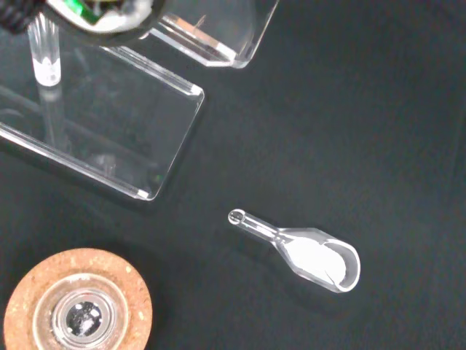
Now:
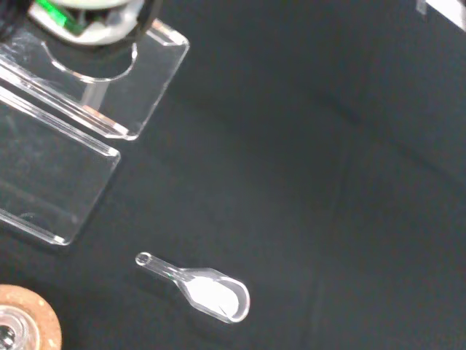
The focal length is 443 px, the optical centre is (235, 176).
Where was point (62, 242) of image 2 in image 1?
[147, 197]
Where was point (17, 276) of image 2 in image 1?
[99, 236]
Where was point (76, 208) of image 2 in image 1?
[159, 157]
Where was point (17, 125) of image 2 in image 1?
[88, 59]
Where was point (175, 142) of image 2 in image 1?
[268, 76]
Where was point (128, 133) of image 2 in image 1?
[237, 58]
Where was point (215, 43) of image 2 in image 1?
out of view
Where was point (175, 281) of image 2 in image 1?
[273, 242]
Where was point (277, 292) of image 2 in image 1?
[391, 254]
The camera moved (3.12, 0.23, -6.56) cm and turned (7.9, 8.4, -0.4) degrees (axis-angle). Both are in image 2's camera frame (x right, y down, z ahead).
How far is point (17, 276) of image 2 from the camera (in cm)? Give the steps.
In image 1: (99, 236)
Lens distortion: small
Without the rotation = (99, 236) rotated by (-7.9, -8.4, 0.4) degrees = (18, 304)
Shift in y = 304 - 276 = 28 px
Pixels from centre = 304 - 176 = 128 px
Depth = (focal length * move down - pixels from centre * move ahead) / shift = (443 * 0.23 - 128 * (-6.56)) / 28 = (101.89 - (-839.68)) / 28 = 941.57 / 28 = 33.6 cm
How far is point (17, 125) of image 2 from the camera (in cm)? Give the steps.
In image 1: (88, 59)
Lens distortion: small
Without the rotation = (88, 59) rotated by (-7.9, -8.4, 0.4) degrees = (18, 116)
Shift in y = 116 - 125 = -9 px, too small to triangulate
Estimated depth: about 36.9 cm
